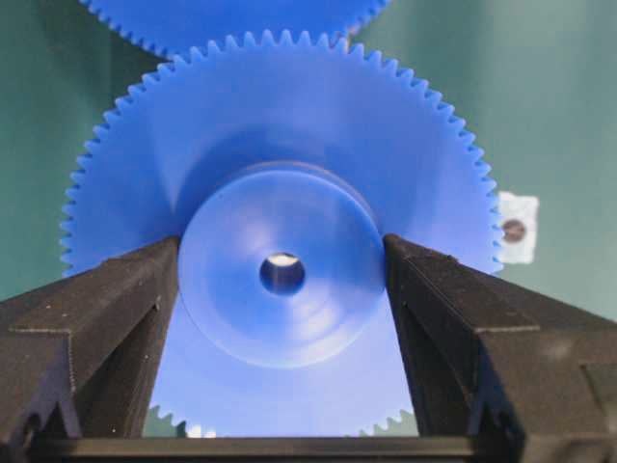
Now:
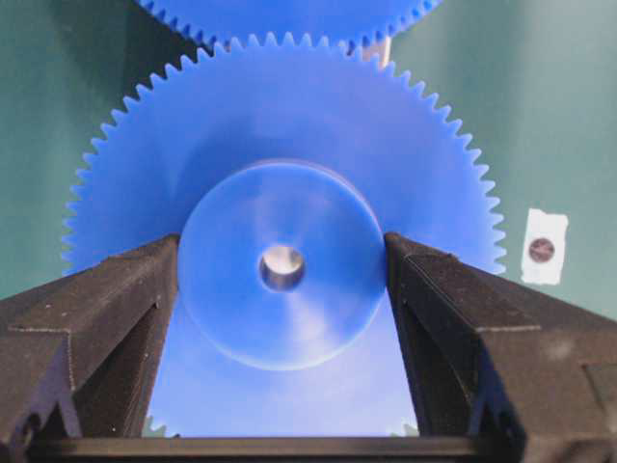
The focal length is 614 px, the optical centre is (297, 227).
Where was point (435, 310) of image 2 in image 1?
on the gripper
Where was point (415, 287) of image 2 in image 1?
on the gripper
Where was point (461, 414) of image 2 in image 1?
on the gripper
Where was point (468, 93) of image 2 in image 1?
hidden
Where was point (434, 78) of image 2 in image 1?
hidden
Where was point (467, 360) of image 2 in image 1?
on the gripper
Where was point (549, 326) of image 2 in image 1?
on the gripper
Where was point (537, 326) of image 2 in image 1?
on the gripper
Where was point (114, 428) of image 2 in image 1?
on the gripper
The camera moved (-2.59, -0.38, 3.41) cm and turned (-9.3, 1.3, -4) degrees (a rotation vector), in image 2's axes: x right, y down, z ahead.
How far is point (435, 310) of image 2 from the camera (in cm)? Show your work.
In image 1: it moves with the camera, so can't triangulate
Estimated depth ≈ 12.1 cm
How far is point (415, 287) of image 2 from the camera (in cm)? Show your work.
In image 1: it moves with the camera, so can't triangulate
Estimated depth ≈ 13.5 cm
